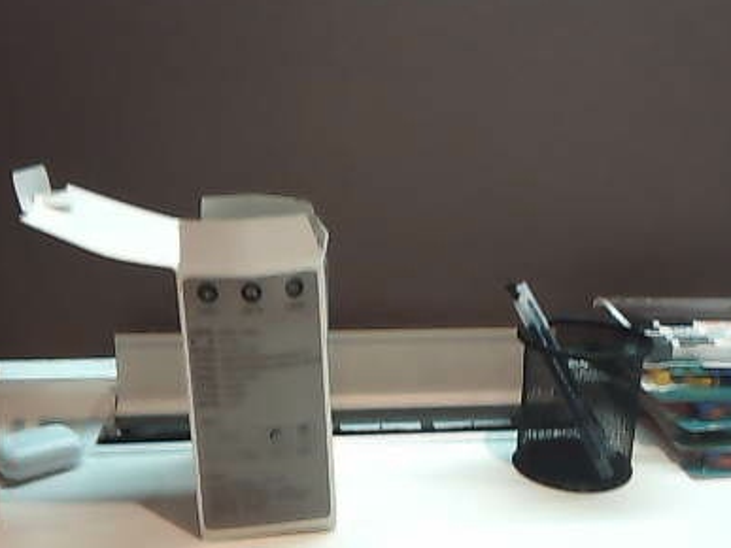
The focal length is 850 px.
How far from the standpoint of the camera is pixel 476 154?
0.72 m

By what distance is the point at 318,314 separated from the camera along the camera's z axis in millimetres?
475

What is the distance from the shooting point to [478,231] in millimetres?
741

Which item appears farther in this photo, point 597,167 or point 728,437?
point 597,167

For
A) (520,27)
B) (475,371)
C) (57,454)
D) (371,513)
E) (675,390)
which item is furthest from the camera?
(475,371)

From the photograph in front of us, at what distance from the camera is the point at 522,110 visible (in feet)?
2.35

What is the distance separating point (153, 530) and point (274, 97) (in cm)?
35.1

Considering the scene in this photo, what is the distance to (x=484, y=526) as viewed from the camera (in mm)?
516

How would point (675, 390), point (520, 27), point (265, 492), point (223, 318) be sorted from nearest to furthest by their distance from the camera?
point (223, 318) → point (265, 492) → point (675, 390) → point (520, 27)

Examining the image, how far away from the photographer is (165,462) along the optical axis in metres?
0.60

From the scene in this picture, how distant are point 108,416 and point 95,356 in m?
0.08

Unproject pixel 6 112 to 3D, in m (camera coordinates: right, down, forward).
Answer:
(-0.274, -0.122, 0.685)

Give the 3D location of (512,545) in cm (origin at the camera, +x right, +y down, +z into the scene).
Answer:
(8.7, 16.1, 49.5)

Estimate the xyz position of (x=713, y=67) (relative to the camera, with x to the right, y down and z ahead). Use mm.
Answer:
(289, -171, 719)

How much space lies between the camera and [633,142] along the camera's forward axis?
2.400ft

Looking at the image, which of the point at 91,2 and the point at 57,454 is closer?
the point at 57,454

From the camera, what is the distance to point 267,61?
2.263ft

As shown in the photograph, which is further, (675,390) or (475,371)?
(475,371)

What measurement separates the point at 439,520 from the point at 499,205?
1.013 ft

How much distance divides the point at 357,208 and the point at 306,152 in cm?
6.3

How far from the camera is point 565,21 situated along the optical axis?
2.297 ft

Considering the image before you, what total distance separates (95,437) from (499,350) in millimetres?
339

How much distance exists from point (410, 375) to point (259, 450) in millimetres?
272
